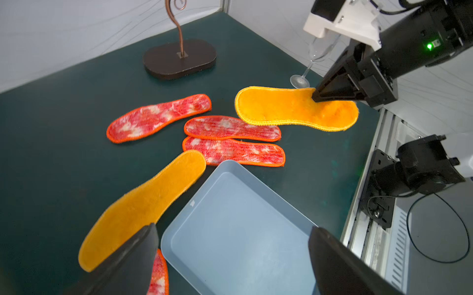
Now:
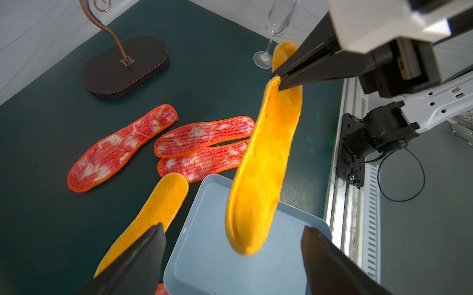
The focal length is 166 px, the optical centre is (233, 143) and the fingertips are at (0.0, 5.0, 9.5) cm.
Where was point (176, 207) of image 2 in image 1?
[190, 181]
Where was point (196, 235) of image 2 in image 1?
[203, 213]
